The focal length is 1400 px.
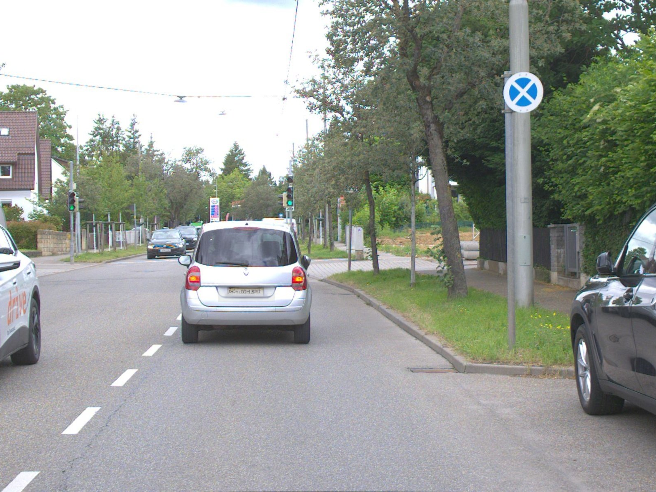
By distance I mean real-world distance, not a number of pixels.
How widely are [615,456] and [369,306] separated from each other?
17.3 meters

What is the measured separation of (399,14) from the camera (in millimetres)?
22391

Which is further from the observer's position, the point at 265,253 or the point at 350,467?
the point at 265,253

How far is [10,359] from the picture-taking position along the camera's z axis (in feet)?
42.8

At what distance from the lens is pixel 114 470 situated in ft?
30.0

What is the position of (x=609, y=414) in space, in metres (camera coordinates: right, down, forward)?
(2.18, 1.30, 10.91)

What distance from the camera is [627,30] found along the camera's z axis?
96.3 ft

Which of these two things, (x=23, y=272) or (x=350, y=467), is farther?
(x=23, y=272)

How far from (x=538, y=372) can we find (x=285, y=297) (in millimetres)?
4153

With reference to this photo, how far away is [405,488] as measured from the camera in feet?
27.8

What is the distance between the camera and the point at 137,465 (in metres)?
9.14

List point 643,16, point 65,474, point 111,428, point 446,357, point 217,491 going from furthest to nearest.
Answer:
point 643,16 → point 446,357 → point 111,428 → point 65,474 → point 217,491

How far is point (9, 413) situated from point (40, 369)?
3.52 meters

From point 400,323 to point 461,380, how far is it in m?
8.09

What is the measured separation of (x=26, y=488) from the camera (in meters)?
8.42

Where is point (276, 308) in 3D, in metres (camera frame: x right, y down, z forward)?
(-0.62, 0.75, 16.95)

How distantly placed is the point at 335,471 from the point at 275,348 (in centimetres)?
862

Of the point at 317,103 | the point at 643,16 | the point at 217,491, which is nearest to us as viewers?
the point at 217,491

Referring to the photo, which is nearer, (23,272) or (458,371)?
(23,272)

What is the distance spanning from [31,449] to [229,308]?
7205 mm

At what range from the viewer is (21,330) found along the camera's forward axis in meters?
13.6

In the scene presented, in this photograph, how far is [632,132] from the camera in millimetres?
20535

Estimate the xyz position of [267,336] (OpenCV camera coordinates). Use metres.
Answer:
(-0.76, 1.13, 17.74)
